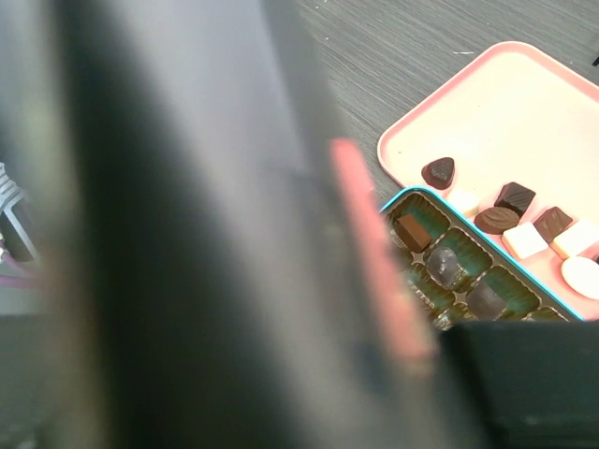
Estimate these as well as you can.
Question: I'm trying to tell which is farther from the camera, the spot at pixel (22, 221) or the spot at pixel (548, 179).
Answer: spot at pixel (22, 221)

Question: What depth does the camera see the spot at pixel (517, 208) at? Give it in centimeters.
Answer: 33.1

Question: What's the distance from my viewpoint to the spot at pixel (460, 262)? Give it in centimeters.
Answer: 30.9

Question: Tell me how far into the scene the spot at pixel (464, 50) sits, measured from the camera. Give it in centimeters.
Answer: 41.6

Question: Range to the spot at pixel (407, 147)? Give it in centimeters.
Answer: 37.6

